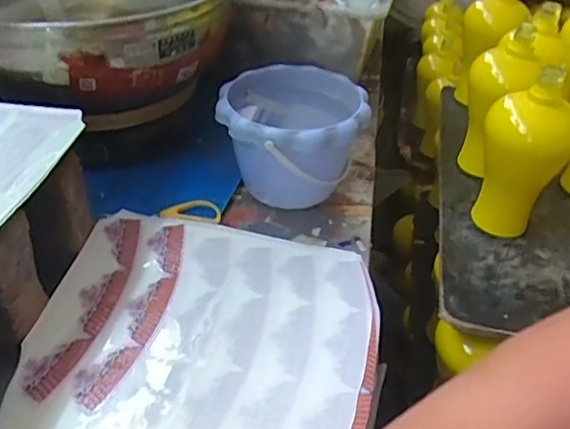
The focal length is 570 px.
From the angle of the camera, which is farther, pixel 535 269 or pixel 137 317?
pixel 535 269

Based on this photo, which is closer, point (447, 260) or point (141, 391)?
point (141, 391)

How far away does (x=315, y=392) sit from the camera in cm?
44.4

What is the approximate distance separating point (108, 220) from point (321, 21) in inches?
15.34

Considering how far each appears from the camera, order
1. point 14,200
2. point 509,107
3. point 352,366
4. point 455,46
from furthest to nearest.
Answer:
point 455,46 → point 509,107 → point 352,366 → point 14,200

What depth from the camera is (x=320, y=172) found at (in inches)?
22.17

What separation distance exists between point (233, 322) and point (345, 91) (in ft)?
0.948

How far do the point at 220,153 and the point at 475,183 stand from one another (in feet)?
1.236

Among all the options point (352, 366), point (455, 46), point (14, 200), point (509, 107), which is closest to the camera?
point (14, 200)

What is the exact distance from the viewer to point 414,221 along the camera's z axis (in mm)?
1197

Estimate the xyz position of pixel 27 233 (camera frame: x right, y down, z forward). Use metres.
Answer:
(-0.200, 0.015, 0.442)

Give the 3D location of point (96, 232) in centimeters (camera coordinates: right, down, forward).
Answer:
(-18.4, 1.8, 55.7)

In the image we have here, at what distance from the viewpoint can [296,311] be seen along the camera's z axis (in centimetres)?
51.4

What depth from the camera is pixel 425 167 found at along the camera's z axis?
128.1 cm

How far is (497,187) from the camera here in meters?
0.704

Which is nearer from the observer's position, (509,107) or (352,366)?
(352,366)

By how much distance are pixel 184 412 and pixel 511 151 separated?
456 millimetres

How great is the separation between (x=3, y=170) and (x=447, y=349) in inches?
20.06

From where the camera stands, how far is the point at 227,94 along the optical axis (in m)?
0.588

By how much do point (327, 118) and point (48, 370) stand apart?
401 millimetres

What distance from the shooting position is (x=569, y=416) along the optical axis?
29.7 centimetres

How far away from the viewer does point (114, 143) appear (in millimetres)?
648

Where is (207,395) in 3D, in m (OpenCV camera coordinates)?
(-0.060, 0.139, 0.439)
